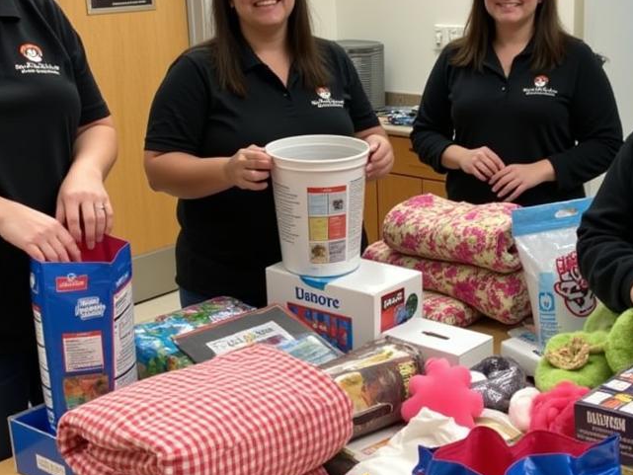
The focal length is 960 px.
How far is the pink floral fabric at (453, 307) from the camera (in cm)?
191.3
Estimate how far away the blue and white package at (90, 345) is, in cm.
142.7
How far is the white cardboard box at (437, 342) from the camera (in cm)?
169.9
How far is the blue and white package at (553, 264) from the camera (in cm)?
178.9
